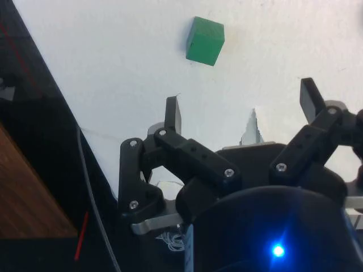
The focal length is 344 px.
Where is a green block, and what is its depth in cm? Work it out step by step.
Pixel: (205, 40)
Opposite edges: (199, 61), (211, 21)
Size in the image = √((211 - 199)² + (61 - 21)²) = 42 px
Actual size ≈ 6.6 cm
Depth = focal length · actual size / size in the image = 344 · 6.6 / 42 = 54.1 cm
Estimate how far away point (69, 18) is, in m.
0.564
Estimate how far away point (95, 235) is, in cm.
118.4
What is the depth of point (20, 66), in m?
1.078
